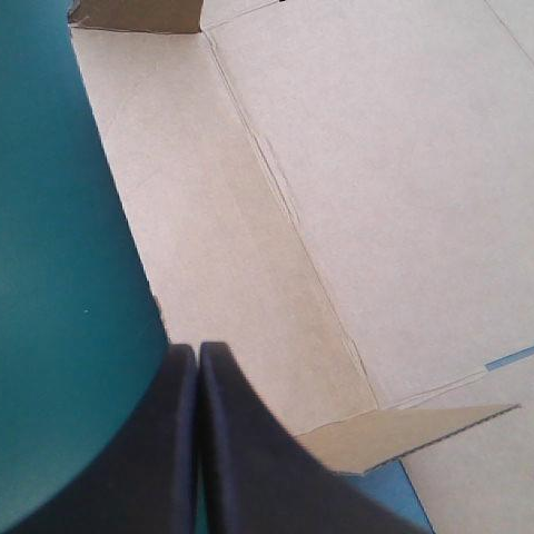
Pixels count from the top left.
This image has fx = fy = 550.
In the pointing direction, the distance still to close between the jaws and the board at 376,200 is twenty-one centimetres.
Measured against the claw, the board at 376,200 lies right.
